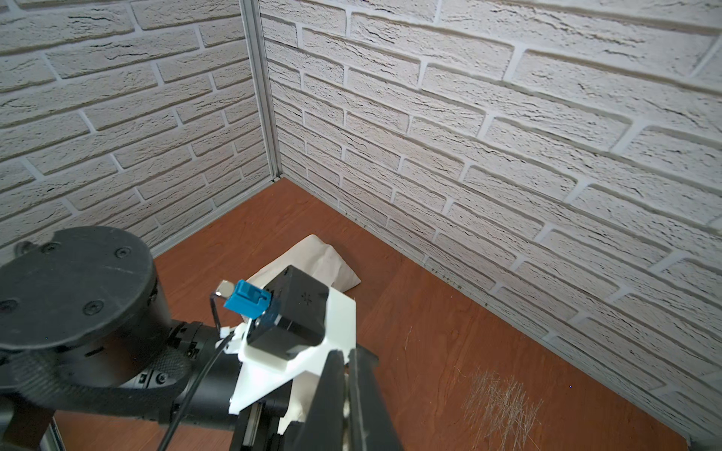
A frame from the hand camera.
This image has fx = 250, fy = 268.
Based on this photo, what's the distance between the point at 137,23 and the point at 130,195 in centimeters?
The segment joining the point at 137,23 and the point at 130,195 has a length of 34.9 cm.

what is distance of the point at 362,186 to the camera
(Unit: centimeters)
From the lens, the point at 362,186 is about 72.7 cm away.

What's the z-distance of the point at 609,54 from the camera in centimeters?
From the look of it, the point at 609,54 is 32.4 cm from the camera.

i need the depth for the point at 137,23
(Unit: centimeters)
The point at 137,23 is at a depth of 49.3 cm.

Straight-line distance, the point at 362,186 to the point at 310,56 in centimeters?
The estimated distance from the point at 310,56 to the point at 362,186 is 32.7 cm.

